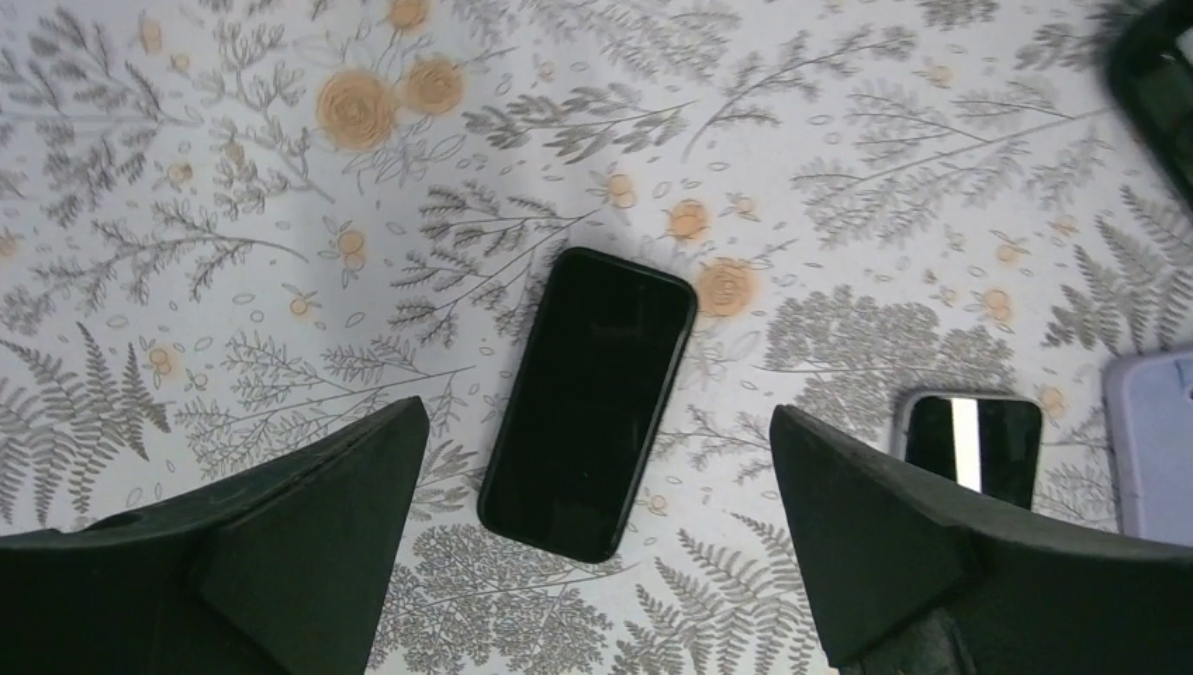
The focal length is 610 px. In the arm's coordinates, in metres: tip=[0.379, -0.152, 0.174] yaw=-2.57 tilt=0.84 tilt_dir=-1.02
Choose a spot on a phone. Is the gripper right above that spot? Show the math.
Phone: pixel (615, 317)
Where the gripper would land: (589, 371)
Offset right in the picture ≈ 0.013 m
Offset up in the picture ≈ 0.026 m
Picture right, in the arm's axes = (cos(yaw), sin(yaw)) = (cos(-2.57), sin(-2.57)) = (-0.841, -0.541)
Picture up, in the arm's axes = (-sin(yaw), cos(yaw)) = (0.541, -0.841)
Move = offset right * picture right + offset up * picture up = 0.013 * (-0.841, -0.541) + 0.026 * (0.541, -0.841) = (0.003, -0.029) m
Goal = tip + move = (0.379, -0.152) + (0.003, -0.029) = (0.382, -0.181) m
Length of the move = sqrt(0.003^2 + (-0.029)^2) = 0.029 m
Lined up (within 0.02 m)? 0.029 >= 0.02, so no
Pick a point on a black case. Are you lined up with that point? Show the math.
Black case: pixel (577, 252)
Where the gripper would land: (589, 371)
Offset right in the picture ≈ -0.005 m
Offset up in the picture ≈ 0.058 m
Picture right, in the arm's axes = (cos(yaw), sin(yaw)) = (cos(-2.57), sin(-2.57)) = (-0.841, -0.541)
Picture up, in the arm's axes = (-sin(yaw), cos(yaw)) = (0.541, -0.841)
Move = offset right * picture right + offset up * picture up = -0.005 * (-0.841, -0.541) + 0.058 * (0.541, -0.841) = (0.036, -0.046) m
Goal = tip + move = (0.379, -0.152) + (0.036, -0.046) = (0.415, -0.198) m
Length of the move = sqrt(0.036^2 + (-0.046)^2) = 0.058 m
Lined up (within 0.02 m)? 0.058 >= 0.02, so no
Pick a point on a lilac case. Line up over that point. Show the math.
Lilac case: pixel (1150, 380)
Where the gripper would land: (589, 371)
Offset right in the picture ≈ 0.290 m
Offset up in the picture ≈ -0.006 m
Picture right, in the arm's axes = (cos(yaw), sin(yaw)) = (cos(-2.57), sin(-2.57)) = (-0.841, -0.541)
Picture up, in the arm's axes = (-sin(yaw), cos(yaw)) = (0.541, -0.841)
Move = offset right * picture right + offset up * picture up = 0.290 * (-0.841, -0.541) + (-0.006) * (0.541, -0.841) = (-0.247, -0.152) m
Goal = tip + move = (0.379, -0.152) + (-0.247, -0.152) = (0.132, -0.304) m
Length of the move = sqrt((-0.247)^2 + (-0.152)^2) = 0.290 m
Already lined up (within 0.02 m)? 0.290 >= 0.02, so no
